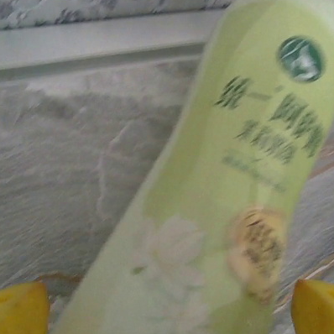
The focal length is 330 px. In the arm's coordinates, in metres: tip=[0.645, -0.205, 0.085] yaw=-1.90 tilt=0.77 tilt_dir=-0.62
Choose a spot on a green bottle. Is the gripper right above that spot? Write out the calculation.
Green bottle: at (228, 192)
Going straight down, the gripper lands at: (168, 299)
Offset right in the image ≈ 0.016 m
Offset up in the image ≈ 0.030 m
Image right, in the arm's axes = (cos(yaw), sin(yaw)) = (cos(-1.90), sin(-1.90)) = (-0.323, -0.946)
Image up, in the arm's axes = (-sin(yaw), cos(yaw)) = (0.946, -0.323)
Move = offset right × image right + offset up × image up = 0.016 × (-0.323, -0.946) + 0.030 × (0.946, -0.323) = (0.023, -0.025) m
Target = tip + move = (0.645, -0.205) + (0.023, -0.025) = (0.668, -0.230) m
Distance to move = √(0.023² + (-0.025)²) = 0.034 m
Lined up (within 0.02 m)? 0.034 ≥ 0.02, so no
